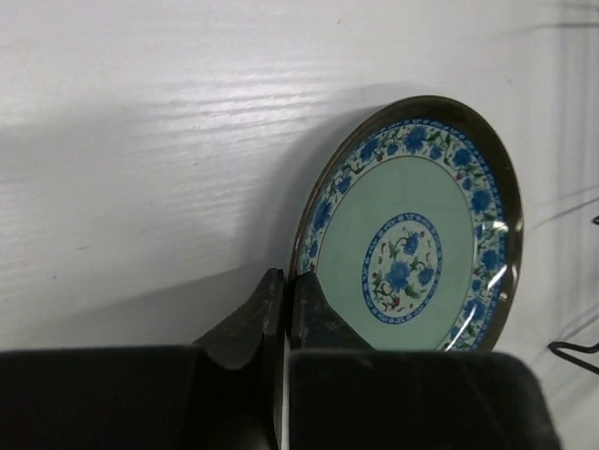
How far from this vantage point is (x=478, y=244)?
0.206 metres

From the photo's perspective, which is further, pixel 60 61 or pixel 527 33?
pixel 527 33

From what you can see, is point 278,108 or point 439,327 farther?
point 439,327

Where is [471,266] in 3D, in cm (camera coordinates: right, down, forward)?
(9.1, 2.2, 20.6)

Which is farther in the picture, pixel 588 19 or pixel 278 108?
pixel 588 19

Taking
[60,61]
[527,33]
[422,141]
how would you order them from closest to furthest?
1. [60,61]
2. [422,141]
3. [527,33]

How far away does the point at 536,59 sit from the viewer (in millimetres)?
227

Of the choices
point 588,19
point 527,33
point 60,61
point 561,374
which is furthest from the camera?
point 561,374

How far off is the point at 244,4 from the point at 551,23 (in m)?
0.194

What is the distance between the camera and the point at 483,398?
0.031 metres

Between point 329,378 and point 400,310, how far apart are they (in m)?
0.162

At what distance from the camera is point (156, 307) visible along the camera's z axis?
137 millimetres

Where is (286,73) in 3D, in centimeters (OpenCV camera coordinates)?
(-0.5, -5.7, 15.2)

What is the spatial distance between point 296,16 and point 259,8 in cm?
1.5

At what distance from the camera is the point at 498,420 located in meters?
0.029

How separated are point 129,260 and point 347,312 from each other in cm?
8.9

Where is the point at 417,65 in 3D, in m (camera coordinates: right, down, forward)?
(0.055, -0.073, 0.183)

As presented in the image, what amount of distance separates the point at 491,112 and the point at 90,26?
19.0 centimetres

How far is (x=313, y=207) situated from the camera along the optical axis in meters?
0.146

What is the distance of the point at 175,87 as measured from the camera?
0.133 m

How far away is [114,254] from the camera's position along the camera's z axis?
129 millimetres

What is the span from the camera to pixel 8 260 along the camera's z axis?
0.377 feet

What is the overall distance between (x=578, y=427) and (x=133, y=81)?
0.394 m
